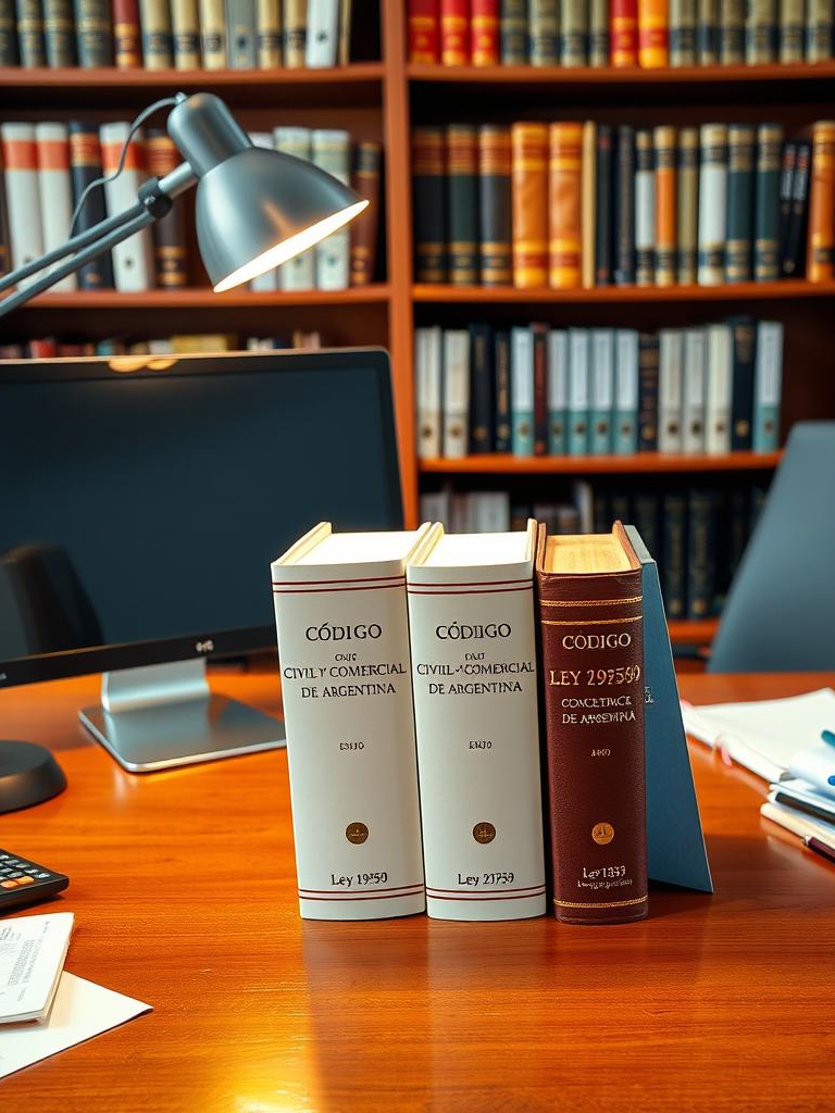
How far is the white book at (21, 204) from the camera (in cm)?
238.7
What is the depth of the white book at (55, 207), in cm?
239.3
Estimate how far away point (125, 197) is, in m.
2.395
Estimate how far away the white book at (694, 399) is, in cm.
252.3
